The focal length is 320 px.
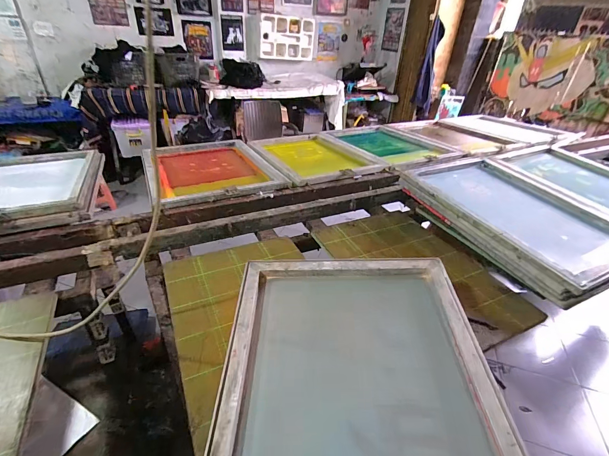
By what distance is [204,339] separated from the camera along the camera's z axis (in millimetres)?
718

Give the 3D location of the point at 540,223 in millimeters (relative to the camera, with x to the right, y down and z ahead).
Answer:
(824, -15, 1105)

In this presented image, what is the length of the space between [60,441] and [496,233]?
172.8 cm

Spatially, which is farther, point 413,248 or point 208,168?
point 208,168

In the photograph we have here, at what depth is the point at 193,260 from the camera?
96.3cm

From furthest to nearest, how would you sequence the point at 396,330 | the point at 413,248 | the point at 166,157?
1. the point at 166,157
2. the point at 413,248
3. the point at 396,330

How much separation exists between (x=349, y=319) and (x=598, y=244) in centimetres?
95.8

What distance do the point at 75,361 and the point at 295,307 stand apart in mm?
1302

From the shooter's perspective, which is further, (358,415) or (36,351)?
(36,351)

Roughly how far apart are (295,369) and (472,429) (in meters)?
0.306

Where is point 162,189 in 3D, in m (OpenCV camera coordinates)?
(-0.607, -0.167, 1.358)

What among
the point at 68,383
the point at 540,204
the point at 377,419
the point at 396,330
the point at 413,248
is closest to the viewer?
the point at 377,419

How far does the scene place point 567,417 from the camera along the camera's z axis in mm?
1626

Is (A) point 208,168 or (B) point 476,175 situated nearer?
(B) point 476,175

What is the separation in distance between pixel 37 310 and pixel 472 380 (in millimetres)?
996

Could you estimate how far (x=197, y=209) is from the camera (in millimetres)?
1197

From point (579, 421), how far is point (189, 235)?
6.884ft

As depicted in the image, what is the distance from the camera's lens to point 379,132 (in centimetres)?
229.9

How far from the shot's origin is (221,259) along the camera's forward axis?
38.83 inches

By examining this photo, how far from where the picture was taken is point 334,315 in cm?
70.6

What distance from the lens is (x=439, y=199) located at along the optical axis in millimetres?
1140

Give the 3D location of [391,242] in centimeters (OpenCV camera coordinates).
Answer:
(30.2, 5.0, 109.4)

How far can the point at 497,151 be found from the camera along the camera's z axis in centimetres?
200.0
